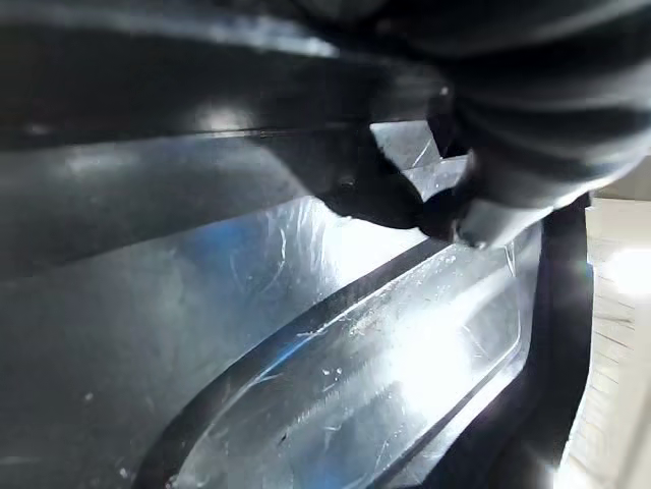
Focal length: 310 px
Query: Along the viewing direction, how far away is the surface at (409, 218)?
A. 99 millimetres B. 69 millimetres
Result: A.
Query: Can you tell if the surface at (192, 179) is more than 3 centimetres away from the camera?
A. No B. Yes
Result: B.
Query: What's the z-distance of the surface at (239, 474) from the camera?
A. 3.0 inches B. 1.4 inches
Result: A.
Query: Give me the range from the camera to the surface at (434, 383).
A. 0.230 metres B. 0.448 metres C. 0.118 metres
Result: C.
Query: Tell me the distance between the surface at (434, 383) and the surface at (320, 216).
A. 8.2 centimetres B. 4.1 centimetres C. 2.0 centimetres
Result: A.
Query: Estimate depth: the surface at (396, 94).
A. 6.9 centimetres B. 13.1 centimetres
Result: A.
